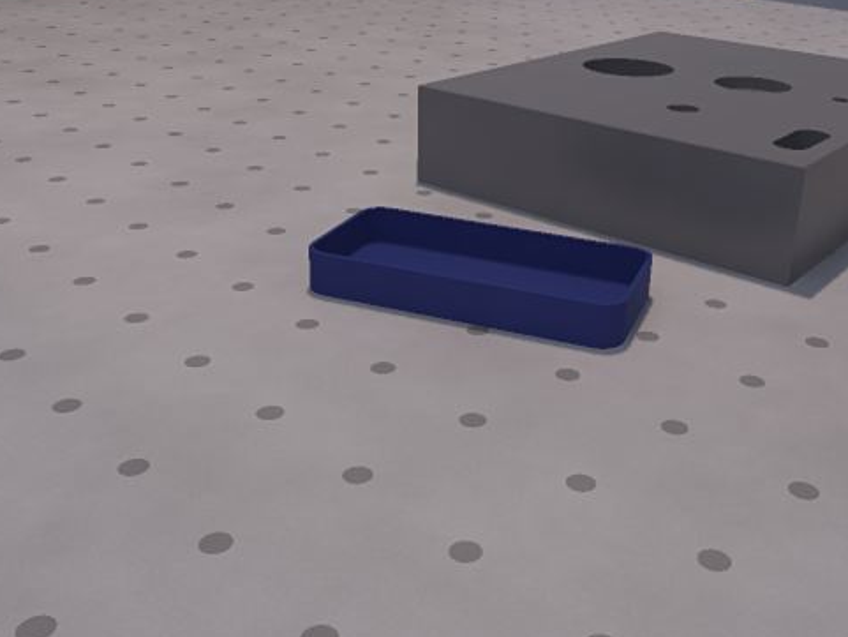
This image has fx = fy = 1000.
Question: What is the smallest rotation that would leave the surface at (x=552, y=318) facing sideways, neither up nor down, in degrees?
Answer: 0°

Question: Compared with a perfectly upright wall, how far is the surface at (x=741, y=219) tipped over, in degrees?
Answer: 0°

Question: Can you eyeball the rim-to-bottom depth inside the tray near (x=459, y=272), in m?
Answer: 0.012 metres

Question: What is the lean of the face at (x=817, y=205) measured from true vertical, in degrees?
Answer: 0°

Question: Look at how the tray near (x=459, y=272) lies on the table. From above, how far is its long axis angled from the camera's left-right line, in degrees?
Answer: 24°

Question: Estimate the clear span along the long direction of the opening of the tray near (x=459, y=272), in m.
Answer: 0.100 metres

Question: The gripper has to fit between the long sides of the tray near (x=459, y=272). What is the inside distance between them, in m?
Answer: 0.046 metres

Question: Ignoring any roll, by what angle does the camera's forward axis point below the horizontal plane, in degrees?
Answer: 26°

